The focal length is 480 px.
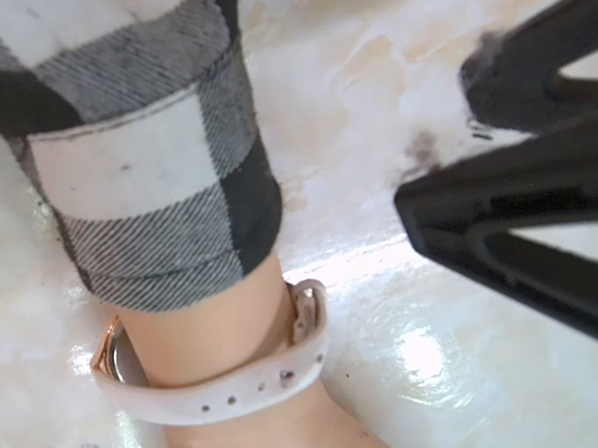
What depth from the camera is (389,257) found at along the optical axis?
174 mm

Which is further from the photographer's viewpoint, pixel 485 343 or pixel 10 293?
pixel 485 343

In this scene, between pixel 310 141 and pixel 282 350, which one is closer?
pixel 282 350

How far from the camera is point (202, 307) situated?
0.359 feet

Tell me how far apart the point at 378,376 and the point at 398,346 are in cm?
1.2

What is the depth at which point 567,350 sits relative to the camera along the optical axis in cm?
20.6

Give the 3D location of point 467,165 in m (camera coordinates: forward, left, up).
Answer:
(0.090, -0.025, 0.009)

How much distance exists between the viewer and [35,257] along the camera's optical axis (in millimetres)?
136

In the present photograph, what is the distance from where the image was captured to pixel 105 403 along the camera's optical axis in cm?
15.5

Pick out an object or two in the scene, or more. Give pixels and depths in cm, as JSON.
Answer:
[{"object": "watch", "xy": [223, 400], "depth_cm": 11.9}]

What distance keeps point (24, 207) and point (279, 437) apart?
0.096 metres

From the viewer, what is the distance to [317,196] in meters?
0.160

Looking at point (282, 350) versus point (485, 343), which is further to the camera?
point (485, 343)

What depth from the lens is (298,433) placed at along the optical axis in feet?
0.439

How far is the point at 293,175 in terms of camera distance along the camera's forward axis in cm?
15.6

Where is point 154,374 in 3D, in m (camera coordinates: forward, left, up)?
(0.118, 0.037, -0.036)

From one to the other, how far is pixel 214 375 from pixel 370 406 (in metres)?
0.088

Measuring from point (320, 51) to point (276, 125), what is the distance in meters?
0.023
